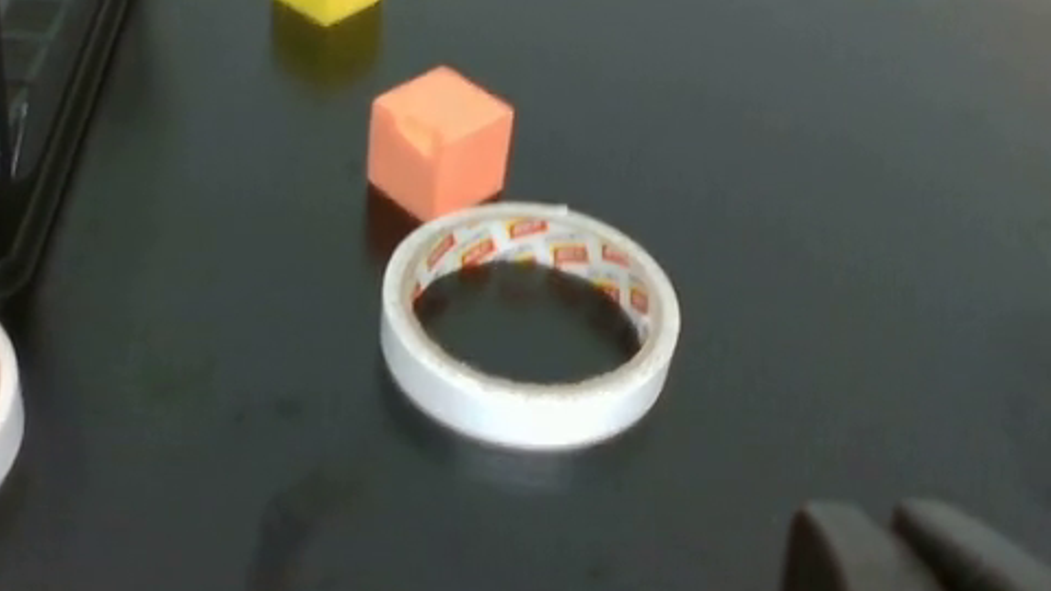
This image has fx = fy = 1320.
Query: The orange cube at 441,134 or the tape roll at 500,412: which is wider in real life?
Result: The tape roll
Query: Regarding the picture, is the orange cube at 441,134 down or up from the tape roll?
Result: Up
